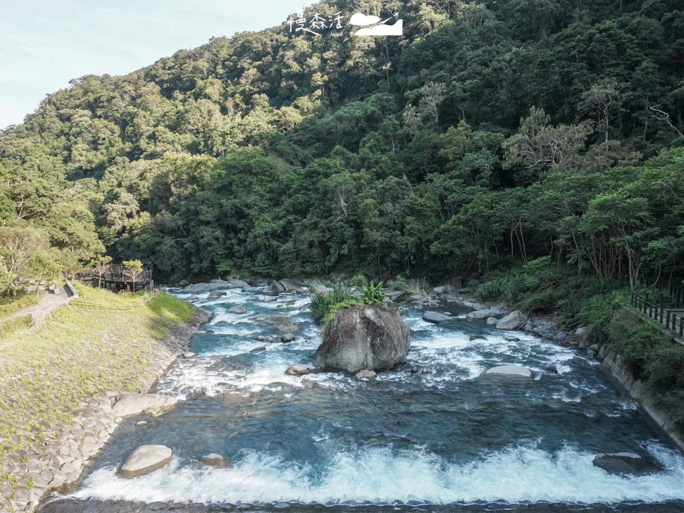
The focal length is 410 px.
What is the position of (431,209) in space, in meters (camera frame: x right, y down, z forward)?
(8.48, -4.46, 38.75)

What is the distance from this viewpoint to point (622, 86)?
3247 centimetres

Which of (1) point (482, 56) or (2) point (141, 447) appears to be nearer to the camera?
(2) point (141, 447)

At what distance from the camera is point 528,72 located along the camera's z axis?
141ft

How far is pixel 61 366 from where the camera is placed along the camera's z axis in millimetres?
16063

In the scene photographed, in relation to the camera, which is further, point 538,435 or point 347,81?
point 347,81

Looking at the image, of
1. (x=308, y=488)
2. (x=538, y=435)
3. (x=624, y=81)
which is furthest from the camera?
(x=624, y=81)

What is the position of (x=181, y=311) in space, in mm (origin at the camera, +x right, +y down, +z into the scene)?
(-11382, 3921, 29223)

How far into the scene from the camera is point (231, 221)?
53.6m

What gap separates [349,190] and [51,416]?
34.7 metres

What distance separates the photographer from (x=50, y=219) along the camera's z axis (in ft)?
115

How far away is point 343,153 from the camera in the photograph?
55404mm

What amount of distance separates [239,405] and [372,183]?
3260 centimetres

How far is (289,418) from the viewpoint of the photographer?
14577 millimetres

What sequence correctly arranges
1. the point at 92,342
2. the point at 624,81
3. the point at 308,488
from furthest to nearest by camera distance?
the point at 624,81
the point at 92,342
the point at 308,488

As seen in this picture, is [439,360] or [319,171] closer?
[439,360]

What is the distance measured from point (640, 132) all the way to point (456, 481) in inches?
1332

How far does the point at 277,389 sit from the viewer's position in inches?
669

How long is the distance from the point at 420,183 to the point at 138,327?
31690 millimetres

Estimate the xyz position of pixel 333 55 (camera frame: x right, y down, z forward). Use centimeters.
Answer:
(-162, -3891, 7945)

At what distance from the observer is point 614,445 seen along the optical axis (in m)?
12.2

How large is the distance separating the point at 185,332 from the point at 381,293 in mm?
12301

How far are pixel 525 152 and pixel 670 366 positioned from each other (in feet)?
79.5
